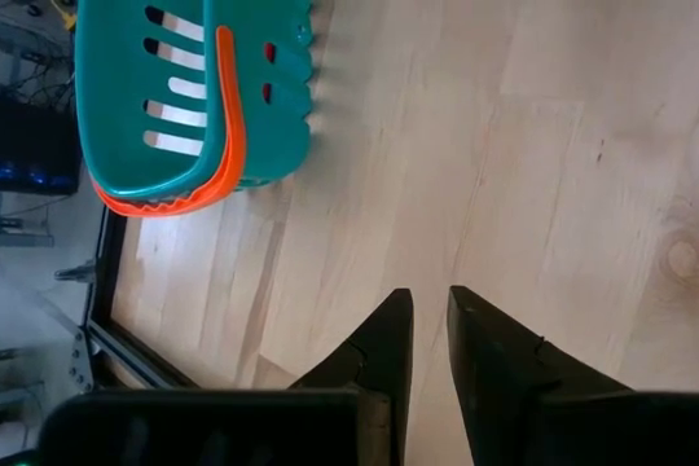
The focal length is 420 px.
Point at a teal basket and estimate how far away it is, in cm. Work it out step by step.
Position in the image: (128, 78)
Endpoints: (77, 100), (310, 100)
Size in pixels = 310 − 77 = 233 px
Actual size ≈ 17.0 cm
Depth = focal length × actual size ÷ size in pixels = 420 × 17.0 ÷ 233 = 30.6 cm
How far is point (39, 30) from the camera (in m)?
2.573
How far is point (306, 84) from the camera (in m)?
0.302
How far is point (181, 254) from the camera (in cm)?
39.9
